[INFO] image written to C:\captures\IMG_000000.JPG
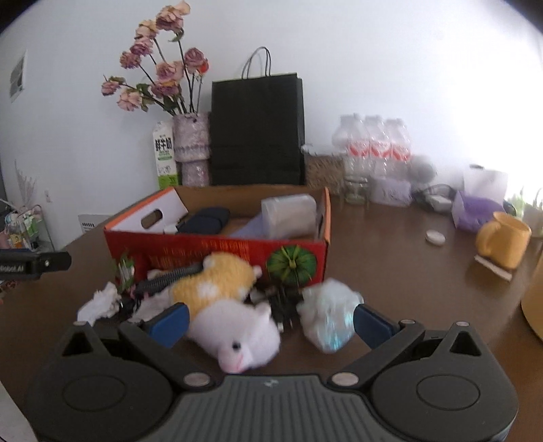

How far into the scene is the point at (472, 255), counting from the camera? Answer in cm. 36.5
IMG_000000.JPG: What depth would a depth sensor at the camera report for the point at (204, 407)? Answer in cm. 4.5
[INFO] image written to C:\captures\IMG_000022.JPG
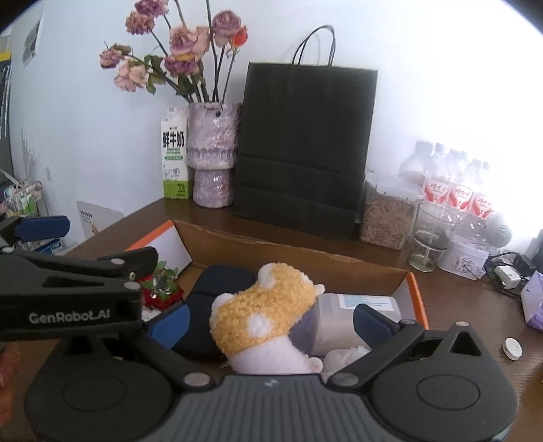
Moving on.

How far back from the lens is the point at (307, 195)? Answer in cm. 47.7
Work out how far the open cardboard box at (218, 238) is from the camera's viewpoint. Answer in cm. 33.7
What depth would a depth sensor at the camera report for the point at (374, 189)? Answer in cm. 42.9
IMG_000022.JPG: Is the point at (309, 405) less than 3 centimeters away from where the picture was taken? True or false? False
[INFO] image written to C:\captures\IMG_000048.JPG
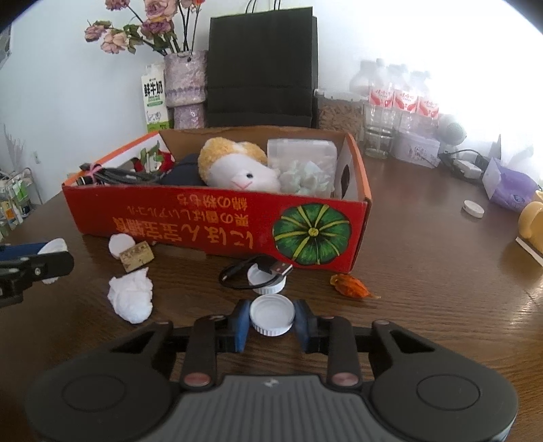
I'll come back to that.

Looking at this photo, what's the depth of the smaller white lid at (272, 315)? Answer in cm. 14.7
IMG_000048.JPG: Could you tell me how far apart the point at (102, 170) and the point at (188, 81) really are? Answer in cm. 42.7
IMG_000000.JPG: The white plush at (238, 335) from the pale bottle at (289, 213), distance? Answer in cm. 24.8
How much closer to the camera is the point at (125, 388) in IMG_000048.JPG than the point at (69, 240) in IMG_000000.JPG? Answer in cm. 121.9
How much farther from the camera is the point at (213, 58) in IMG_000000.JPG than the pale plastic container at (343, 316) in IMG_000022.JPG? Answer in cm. 42.0
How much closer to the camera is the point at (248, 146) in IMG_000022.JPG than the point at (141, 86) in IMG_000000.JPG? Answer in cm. 10.5
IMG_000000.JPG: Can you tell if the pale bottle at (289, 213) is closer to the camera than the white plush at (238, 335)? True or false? False
